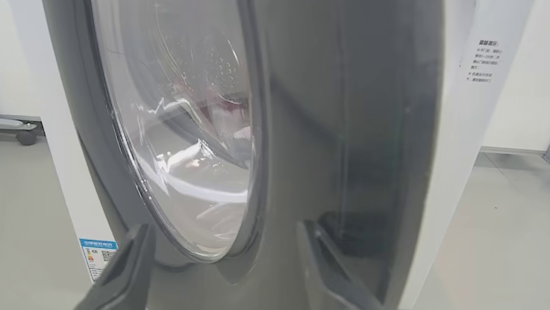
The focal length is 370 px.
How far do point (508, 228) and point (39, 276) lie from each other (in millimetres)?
1132

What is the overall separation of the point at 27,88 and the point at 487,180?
1410 millimetres

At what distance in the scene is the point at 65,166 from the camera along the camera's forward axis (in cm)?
48.7

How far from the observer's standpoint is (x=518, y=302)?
794mm

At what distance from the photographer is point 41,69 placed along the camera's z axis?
42.3 cm

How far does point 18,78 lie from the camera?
3.289ft

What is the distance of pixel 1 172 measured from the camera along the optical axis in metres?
0.800

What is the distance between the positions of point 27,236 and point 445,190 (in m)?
0.731

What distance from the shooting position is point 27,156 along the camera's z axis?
2.878 feet

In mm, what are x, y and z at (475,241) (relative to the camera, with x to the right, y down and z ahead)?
(493, 217, 955)

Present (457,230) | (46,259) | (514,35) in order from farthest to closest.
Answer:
(457,230)
(46,259)
(514,35)

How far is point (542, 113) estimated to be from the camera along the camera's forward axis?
43.75 inches

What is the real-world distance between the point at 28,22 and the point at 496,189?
1.233m

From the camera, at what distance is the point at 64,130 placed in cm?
45.8

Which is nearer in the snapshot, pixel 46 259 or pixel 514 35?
pixel 514 35

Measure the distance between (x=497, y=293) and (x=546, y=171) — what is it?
26.87 inches

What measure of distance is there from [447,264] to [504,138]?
0.494 meters

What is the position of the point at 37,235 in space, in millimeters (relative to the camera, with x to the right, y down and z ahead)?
(-471, 158, 655)

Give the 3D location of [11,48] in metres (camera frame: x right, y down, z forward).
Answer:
(-0.745, -0.308, 0.962)

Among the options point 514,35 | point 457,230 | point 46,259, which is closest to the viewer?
point 514,35

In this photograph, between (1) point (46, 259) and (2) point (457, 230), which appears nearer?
(1) point (46, 259)

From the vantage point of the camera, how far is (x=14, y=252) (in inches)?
23.86
